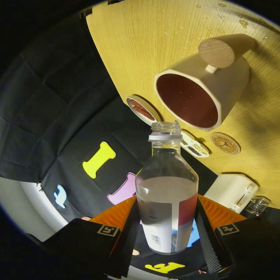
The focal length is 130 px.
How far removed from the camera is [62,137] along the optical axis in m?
0.933

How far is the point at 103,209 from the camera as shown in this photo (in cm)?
75.7

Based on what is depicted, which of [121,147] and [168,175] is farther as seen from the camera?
[121,147]

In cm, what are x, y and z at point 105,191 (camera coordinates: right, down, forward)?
(-25.5, 39.0, 78.4)

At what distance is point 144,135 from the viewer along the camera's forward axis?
80.2 centimetres

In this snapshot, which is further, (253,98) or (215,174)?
(215,174)

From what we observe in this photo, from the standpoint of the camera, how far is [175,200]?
9.0cm

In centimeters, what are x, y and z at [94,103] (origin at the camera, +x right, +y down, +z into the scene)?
(-36.8, -32.4, 93.4)

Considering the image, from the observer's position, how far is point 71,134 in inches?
38.36

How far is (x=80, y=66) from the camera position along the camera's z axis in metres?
0.636

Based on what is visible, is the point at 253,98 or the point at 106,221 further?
the point at 253,98

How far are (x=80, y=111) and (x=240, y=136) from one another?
3.273 ft

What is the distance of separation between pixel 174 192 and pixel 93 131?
3.082 ft

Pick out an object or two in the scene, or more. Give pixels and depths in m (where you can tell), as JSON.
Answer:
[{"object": "coaster", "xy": [225, 142], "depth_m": 0.265}, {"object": "bottle", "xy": [167, 187], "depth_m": 0.094}, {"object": "cup", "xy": [202, 91]}]

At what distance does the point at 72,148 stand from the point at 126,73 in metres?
0.857

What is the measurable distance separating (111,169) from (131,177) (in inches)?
5.83

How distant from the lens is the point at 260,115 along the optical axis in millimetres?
122

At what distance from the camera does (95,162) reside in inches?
33.80
